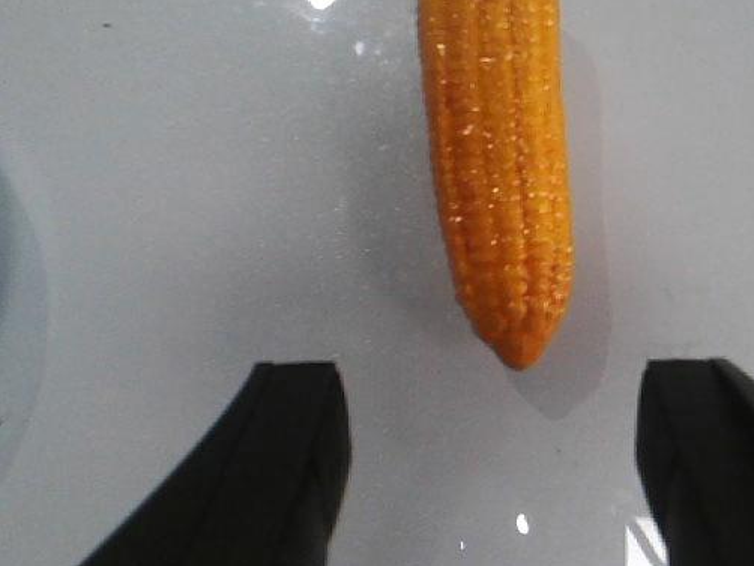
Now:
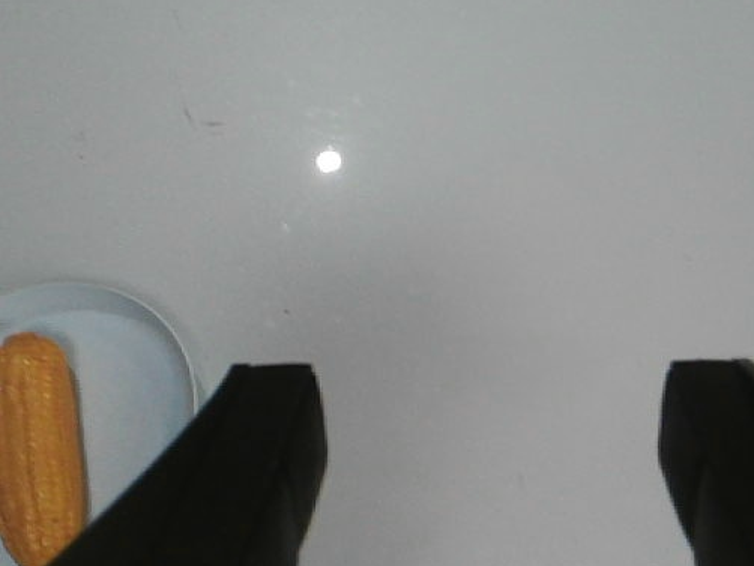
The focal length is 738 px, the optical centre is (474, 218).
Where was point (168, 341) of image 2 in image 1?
out of view
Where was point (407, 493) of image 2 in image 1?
[357, 256]
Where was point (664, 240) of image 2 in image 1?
out of view
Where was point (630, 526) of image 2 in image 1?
[750, 229]
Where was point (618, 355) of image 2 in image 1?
out of view
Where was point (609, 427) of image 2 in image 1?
[684, 77]
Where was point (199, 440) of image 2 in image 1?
on the gripper
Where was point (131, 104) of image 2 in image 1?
out of view
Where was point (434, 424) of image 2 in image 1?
[381, 139]
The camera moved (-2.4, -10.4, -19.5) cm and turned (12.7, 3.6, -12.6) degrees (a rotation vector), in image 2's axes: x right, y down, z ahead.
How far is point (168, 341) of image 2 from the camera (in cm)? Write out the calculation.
Match in image 1: out of view, so can't triangulate
Depth ≈ 46.7 cm
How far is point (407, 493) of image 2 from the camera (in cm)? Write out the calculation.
Match in image 1: (357, 256)
Lens distortion: small
Without the rotation = (357, 256) rotated by (-12.7, -3.6, 12.6) degrees = (280, 391)
Disparity in x = 280 - 407 = -127 px
Pixels from centre = 280 - 474 = -194 px
Depth = (focal length * move right - pixels from centre * move ahead) / disparity = (738 * (-2.4) - (-194) * (-19.5)) / (-127) = (-1771.2 - 3783) / (-127) = -5554.2 / (-127) = 43.7 cm
